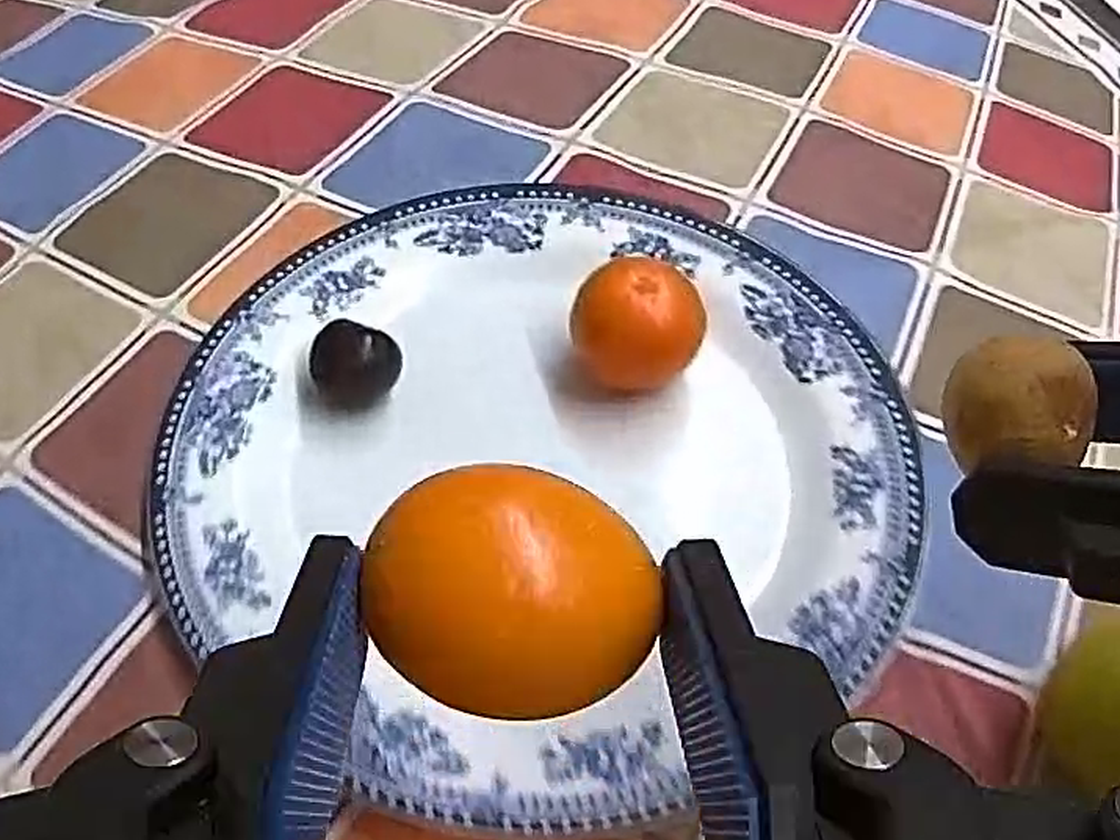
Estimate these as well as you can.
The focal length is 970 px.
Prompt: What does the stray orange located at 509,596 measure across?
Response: Around 4 centimetres, I'd say.

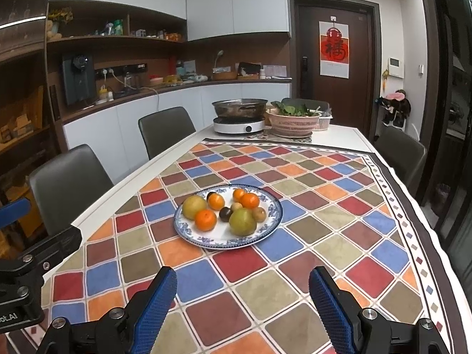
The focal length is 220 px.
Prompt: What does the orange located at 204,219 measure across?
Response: Around 4 centimetres, I'd say.

